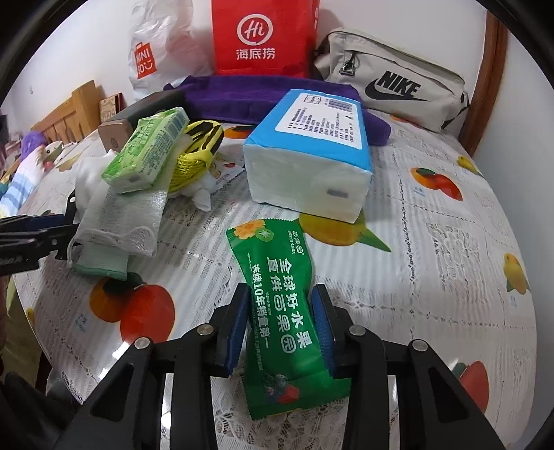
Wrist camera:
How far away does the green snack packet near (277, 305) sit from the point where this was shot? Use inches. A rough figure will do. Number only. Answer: 4
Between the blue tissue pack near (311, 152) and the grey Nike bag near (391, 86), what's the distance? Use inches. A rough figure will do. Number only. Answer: 15
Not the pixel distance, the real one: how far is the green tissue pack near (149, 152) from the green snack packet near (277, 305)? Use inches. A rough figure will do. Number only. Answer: 5
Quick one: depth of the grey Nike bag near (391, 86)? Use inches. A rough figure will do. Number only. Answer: 12
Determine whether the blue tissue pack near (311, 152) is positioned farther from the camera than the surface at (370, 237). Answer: no
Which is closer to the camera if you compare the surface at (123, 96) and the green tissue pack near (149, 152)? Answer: green tissue pack near (149, 152)
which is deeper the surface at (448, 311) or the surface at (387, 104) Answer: surface at (387, 104)
